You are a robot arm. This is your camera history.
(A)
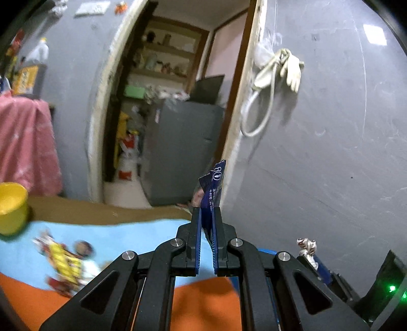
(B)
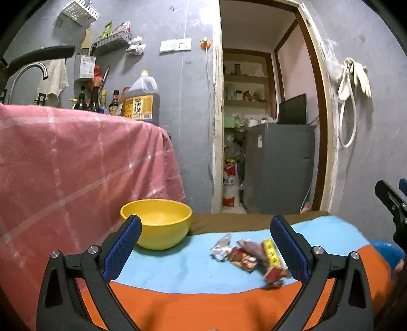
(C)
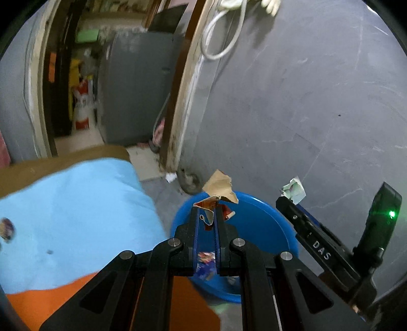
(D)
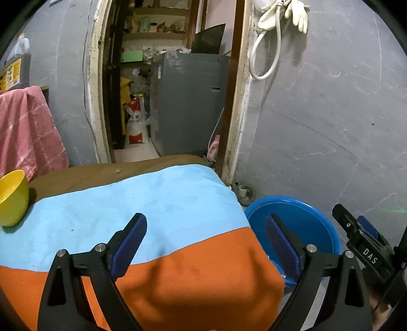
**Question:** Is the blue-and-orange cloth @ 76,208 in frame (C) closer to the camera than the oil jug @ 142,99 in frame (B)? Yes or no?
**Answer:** Yes

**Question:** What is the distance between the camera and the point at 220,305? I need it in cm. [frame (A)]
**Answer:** 15.5 cm

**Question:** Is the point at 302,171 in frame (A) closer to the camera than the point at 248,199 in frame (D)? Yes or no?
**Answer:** Yes

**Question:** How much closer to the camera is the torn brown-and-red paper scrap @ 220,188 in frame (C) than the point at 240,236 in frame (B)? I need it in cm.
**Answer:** 14.3 cm

